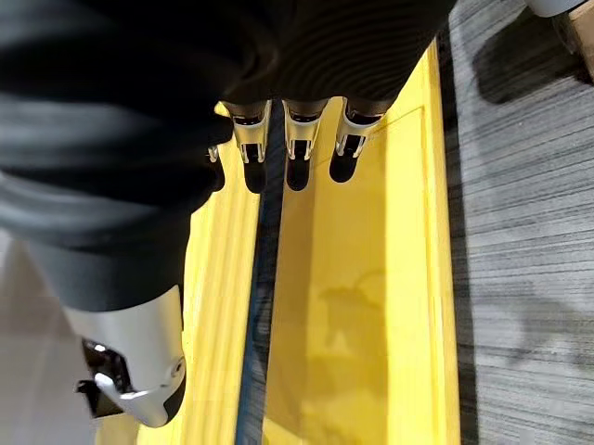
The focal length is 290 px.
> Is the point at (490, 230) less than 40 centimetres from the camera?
Nope.
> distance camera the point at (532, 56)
Roughly 54.9 centimetres.
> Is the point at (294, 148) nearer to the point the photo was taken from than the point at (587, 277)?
Yep.
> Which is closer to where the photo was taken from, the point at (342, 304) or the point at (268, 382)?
The point at (342, 304).
